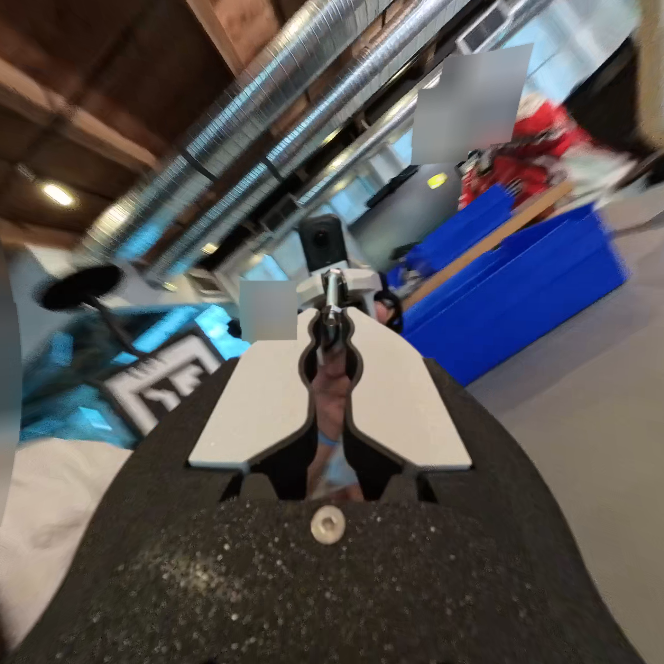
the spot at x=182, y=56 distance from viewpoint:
229.8 centimetres.
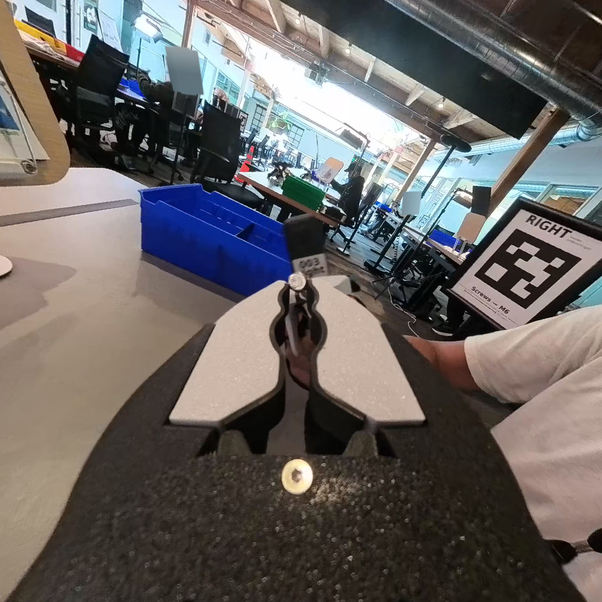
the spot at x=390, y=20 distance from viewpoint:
300.3 centimetres.
